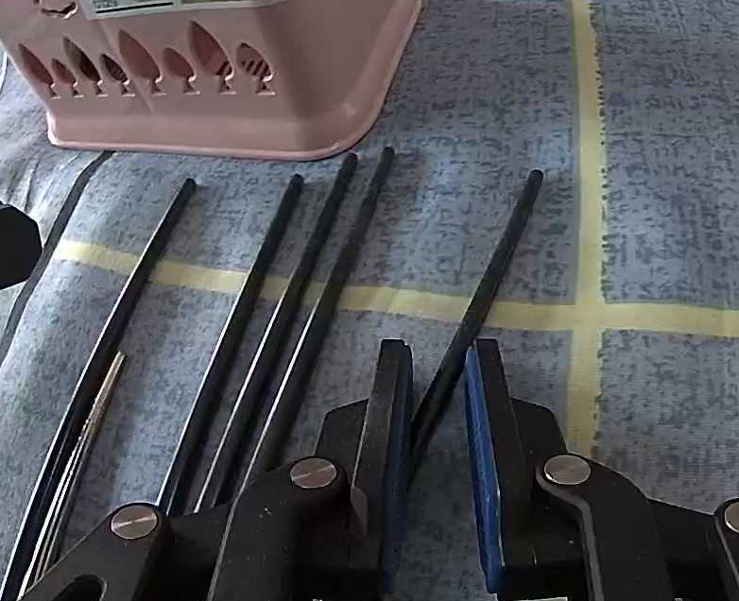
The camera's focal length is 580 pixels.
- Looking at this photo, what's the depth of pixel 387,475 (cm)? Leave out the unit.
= 8.6
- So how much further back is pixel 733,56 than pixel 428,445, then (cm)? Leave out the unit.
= 3.1
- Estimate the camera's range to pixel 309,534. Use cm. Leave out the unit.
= 7.7
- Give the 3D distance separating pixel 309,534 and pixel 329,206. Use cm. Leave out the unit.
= 10.1
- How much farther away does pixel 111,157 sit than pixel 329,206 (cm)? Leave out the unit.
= 3.5
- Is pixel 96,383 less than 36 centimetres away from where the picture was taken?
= Yes.
